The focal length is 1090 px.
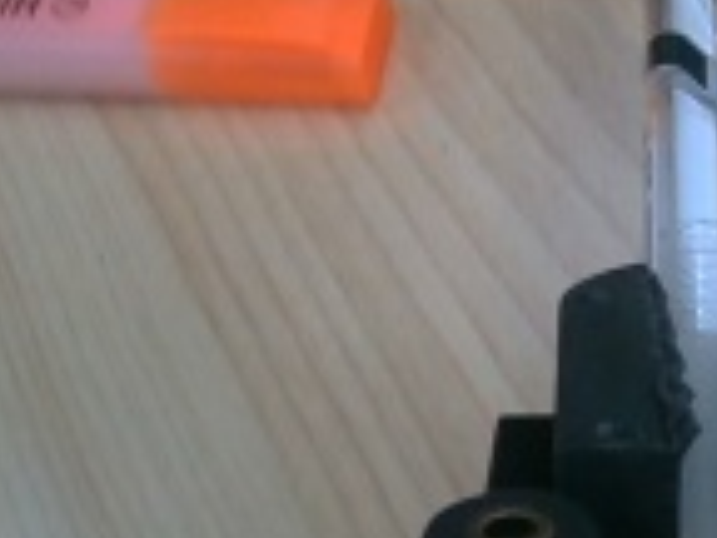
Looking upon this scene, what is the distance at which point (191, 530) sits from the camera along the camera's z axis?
0.17 meters

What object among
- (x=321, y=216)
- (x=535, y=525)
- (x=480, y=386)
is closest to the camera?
(x=535, y=525)

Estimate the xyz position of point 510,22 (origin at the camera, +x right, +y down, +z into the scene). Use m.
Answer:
(0.028, -0.045, 0.199)

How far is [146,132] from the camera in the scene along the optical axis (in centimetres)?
21.0

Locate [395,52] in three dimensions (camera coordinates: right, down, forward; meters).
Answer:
(0.008, -0.040, 0.203)

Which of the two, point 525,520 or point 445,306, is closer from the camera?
point 525,520

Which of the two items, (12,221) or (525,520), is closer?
(525,520)

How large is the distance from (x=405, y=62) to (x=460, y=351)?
0.06 metres

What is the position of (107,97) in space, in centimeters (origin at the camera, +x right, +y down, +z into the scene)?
(-4.4, -3.2, 21.7)

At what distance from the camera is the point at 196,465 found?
17.5 cm

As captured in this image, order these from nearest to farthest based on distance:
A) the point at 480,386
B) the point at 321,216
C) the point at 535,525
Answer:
1. the point at 535,525
2. the point at 480,386
3. the point at 321,216

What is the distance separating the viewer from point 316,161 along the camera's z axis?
196 mm

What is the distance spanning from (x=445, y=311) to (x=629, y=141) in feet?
0.14

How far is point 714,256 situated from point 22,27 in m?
0.16

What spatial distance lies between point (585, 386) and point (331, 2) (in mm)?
134

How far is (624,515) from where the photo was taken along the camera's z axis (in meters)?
0.07

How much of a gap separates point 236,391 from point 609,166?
7.0cm

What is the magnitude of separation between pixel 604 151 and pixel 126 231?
0.08m

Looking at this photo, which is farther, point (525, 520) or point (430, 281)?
point (430, 281)

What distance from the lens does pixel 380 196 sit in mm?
189

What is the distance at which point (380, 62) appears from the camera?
20.0 centimetres

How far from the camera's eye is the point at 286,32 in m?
0.20

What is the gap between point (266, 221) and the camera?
0.19 metres
